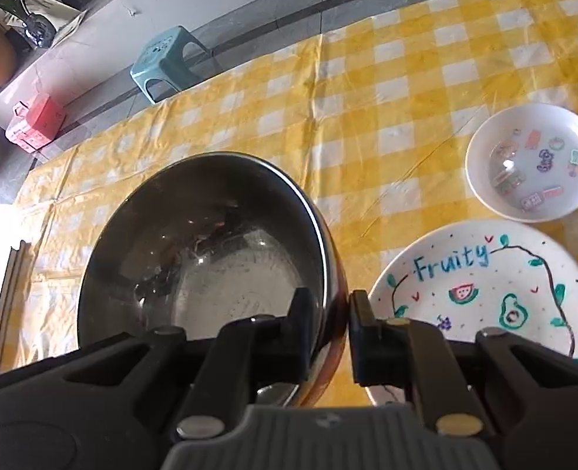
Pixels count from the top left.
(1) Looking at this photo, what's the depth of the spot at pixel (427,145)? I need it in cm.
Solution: About 32.5 cm.
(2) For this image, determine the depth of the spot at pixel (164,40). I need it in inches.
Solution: About 52.1 in.
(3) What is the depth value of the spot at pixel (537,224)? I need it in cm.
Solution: About 25.4 cm.
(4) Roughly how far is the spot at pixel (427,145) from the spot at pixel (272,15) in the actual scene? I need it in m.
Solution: About 1.221 m.
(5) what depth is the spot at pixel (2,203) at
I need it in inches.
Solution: About 75.1 in.
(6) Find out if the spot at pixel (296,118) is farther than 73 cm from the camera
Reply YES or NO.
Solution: NO.
